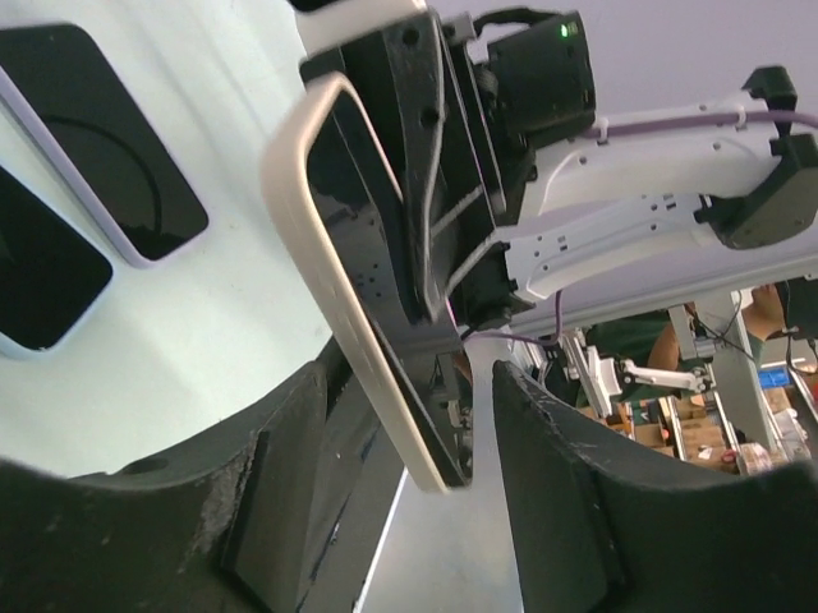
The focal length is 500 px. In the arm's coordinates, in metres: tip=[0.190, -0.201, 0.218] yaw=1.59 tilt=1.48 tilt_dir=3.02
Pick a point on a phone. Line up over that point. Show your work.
Phone: pixel (64, 92)
Going straight down, the gripper lands at: (381, 376)
Error right in the image ≈ -0.066 m
Error up in the image ≈ 0.201 m
Image right, in the arm's axes = (cos(yaw), sin(yaw)) = (cos(1.59), sin(1.59)) = (-0.019, 1.000)
Image up, in the arm's axes = (-sin(yaw), cos(yaw)) = (-1.000, -0.019)
Move = error right · image right + error up · image up = -0.066 · (-0.019, 1.000) + 0.201 · (-1.000, -0.019) = (-0.200, -0.070) m
Target = tip + move = (0.190, -0.201) + (-0.200, -0.070) = (-0.010, -0.271) m
Length of the move = √((-0.200)² + (-0.070)²) = 0.212 m
Lined up before the move (within 0.02 m)? 0.212 ≥ 0.02, so no
